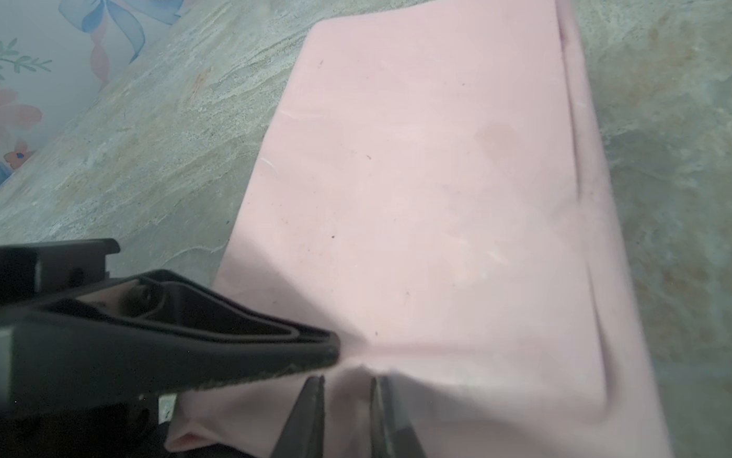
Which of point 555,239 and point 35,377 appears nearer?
point 35,377

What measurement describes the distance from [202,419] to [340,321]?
0.170 feet

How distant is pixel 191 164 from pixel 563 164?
1.021ft

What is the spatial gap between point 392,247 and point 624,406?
0.065 m

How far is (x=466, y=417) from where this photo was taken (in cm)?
8.7

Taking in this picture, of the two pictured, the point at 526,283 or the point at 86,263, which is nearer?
the point at 526,283

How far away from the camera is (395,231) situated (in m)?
0.119

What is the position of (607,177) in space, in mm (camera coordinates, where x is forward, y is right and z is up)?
(104, 69, 14)

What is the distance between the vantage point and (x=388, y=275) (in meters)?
0.113

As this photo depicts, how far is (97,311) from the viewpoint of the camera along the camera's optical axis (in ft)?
0.293

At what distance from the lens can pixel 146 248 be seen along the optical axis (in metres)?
0.286

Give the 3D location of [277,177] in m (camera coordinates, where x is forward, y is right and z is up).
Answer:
(0.158, -0.041, 0.022)

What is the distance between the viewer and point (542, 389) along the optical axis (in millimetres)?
83

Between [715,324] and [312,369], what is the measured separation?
0.523 ft

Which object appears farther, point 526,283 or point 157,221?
point 157,221

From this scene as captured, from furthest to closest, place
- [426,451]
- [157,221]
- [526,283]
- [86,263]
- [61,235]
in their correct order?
[61,235], [157,221], [86,263], [526,283], [426,451]

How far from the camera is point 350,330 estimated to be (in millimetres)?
109

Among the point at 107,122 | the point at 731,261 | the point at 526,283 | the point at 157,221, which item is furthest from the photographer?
the point at 107,122

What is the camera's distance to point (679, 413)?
143mm

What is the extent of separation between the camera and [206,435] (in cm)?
11.2

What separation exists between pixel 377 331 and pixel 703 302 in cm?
14.3

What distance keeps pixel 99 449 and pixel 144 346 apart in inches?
2.24

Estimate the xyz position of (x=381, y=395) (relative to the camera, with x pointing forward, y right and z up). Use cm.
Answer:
(8.6, 0.3, -3.6)
